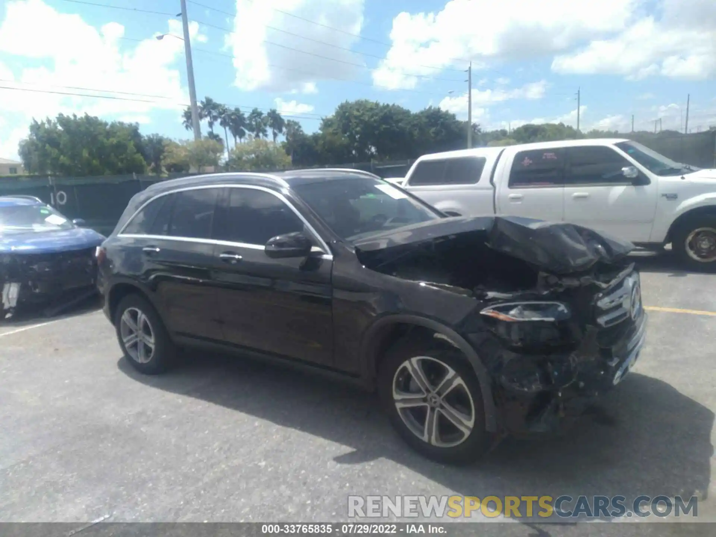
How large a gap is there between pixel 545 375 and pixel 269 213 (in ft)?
7.94

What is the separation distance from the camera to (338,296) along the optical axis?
4086 mm

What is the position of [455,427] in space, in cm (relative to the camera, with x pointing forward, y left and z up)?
(372, -59, -96)

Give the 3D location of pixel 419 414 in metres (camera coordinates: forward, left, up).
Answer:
(3.85, -0.39, -0.91)

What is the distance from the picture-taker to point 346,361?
13.5 feet

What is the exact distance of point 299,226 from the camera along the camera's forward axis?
4.50 m

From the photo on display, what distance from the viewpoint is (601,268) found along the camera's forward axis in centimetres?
399

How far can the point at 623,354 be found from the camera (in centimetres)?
366

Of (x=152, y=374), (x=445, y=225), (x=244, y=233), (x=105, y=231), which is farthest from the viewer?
(x=105, y=231)

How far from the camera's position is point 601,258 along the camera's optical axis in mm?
3867

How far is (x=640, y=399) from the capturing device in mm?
4387

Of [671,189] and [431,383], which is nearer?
[431,383]

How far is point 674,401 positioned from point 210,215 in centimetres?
382

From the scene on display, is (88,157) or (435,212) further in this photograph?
(88,157)

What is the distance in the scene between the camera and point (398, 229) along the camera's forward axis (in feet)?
15.0

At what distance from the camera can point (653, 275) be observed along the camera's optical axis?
335 inches

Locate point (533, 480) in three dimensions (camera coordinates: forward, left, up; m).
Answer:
(3.51, -1.00, -1.21)

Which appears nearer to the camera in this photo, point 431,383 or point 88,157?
point 431,383

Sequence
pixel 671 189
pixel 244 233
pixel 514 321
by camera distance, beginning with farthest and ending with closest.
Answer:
1. pixel 671 189
2. pixel 244 233
3. pixel 514 321

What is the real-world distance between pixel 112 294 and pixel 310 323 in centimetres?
262

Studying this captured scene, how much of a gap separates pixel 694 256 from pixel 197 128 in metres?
25.9

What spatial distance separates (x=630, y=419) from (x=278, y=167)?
4456 centimetres

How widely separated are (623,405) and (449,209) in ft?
19.3
